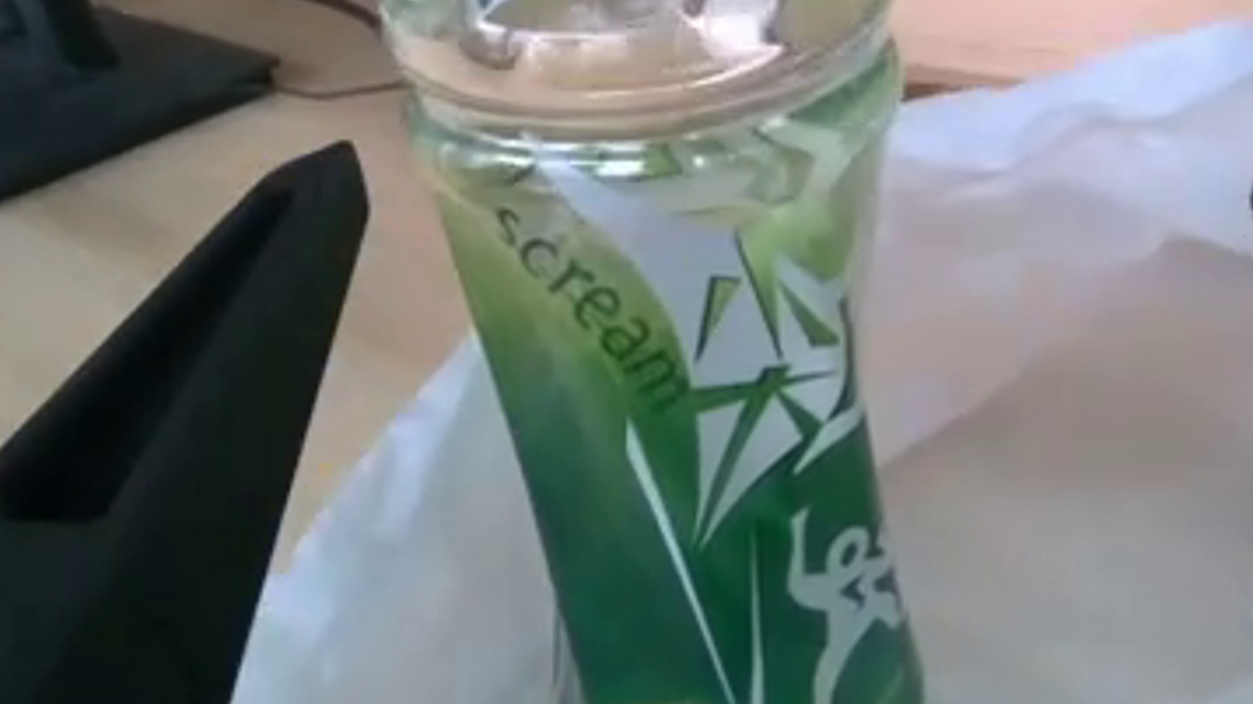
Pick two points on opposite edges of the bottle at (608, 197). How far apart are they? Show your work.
Physical size ≈ 5.0 cm
Edge pixels: (439, 204), (873, 187)
Size in pixels = √((873 − 439)² + (204 − 187)²) = 434 px
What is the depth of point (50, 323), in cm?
42.0
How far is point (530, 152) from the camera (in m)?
0.12
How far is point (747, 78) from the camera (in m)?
0.12
